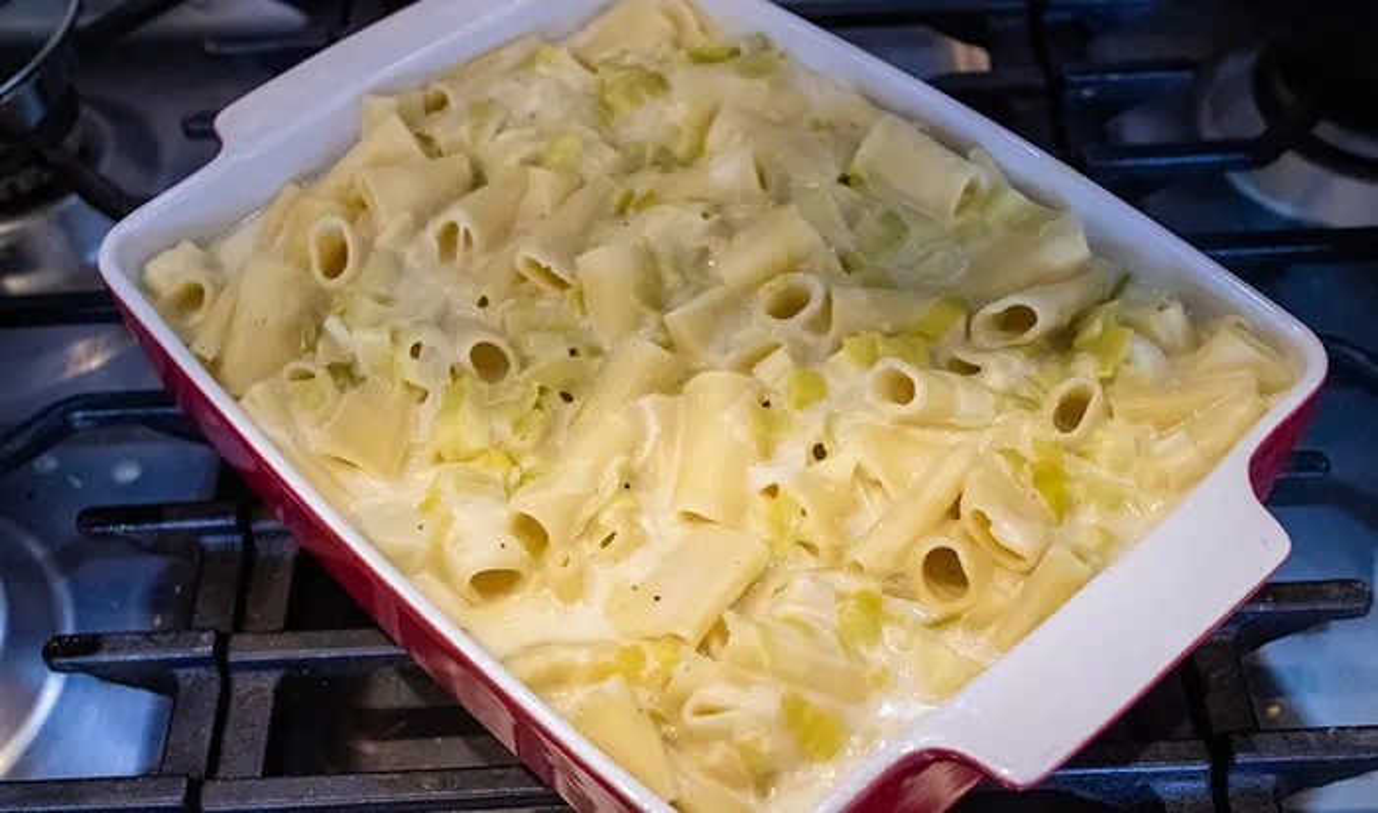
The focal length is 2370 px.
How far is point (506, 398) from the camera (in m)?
0.693
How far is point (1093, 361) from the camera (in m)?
0.683
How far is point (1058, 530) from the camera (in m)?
0.651
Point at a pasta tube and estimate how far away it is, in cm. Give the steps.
Pixel: (691, 585)
Edge pixels: (621, 630), (758, 540)
Size in the image = √((758 − 621)² + (630 − 540)²) = 164 px
Real size ≈ 4.5 cm
Distance = focal length × real size ÷ size in the image = 2370 × 4.5 ÷ 164 = 65.0 cm
